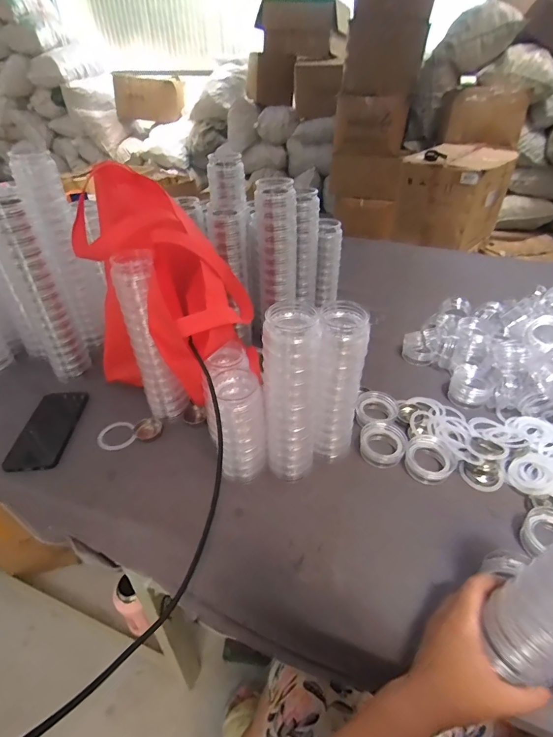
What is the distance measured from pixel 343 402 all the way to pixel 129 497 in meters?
0.33

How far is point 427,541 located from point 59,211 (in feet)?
2.59

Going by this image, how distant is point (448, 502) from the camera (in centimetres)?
51.7

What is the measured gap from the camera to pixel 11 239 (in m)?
0.58

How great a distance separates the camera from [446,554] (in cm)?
46.4

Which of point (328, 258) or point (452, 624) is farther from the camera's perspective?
point (328, 258)

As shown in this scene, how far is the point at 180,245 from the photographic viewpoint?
0.47 m

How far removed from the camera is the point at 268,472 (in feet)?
1.83

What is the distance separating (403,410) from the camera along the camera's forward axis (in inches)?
25.39

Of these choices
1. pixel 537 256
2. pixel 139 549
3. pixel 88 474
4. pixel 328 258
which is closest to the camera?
pixel 139 549

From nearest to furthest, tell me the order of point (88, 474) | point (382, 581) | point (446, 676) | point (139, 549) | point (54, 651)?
point (446, 676) < point (382, 581) < point (139, 549) < point (88, 474) < point (54, 651)

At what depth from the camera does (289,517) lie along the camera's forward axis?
1.680 ft

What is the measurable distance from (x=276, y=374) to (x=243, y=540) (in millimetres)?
218

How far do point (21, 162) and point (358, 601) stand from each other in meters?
0.80

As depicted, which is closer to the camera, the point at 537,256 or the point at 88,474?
the point at 88,474

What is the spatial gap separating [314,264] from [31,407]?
1.978 ft

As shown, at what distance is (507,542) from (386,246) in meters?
1.08

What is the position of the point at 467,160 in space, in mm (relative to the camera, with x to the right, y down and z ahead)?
(1065, -1159, 2108)

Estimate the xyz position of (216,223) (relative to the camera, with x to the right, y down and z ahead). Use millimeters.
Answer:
(-102, -246, 641)

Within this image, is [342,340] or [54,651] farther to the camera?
[54,651]

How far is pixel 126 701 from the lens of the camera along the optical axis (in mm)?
884

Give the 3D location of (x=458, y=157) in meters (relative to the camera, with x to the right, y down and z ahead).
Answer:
(1.015, -1.174, 2.106)

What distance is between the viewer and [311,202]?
0.71 metres
